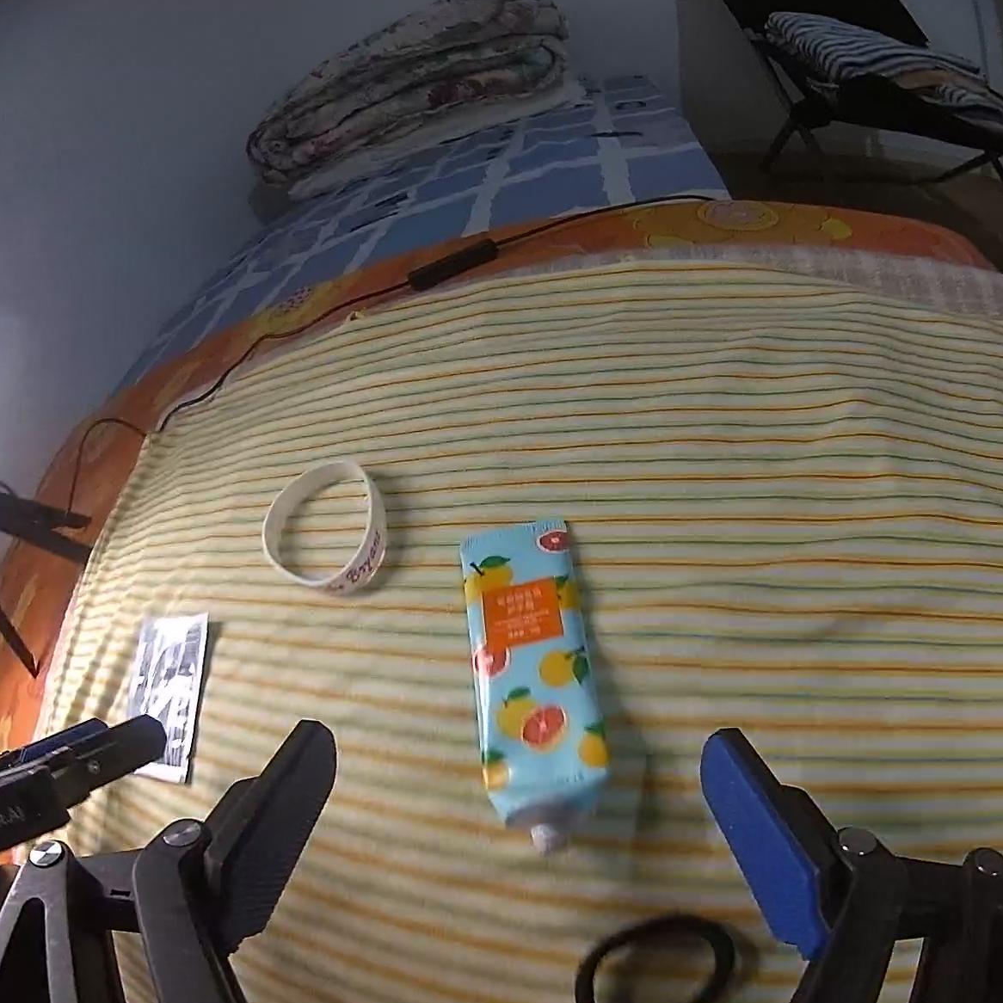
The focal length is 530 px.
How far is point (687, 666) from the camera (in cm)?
14.5
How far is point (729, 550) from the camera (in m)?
0.16
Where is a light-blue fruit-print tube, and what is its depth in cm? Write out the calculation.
Pixel: (532, 677)
Edge pixels: (476, 697), (593, 676)
Size in pixels = sqrt((593 - 476)^2 + (697 - 676)^2) = 119 px
Actual size: about 3.4 cm
Depth = focal length * actual size / size in pixels = 530 * 3.4 / 119 = 15.1 cm
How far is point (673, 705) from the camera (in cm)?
14.1
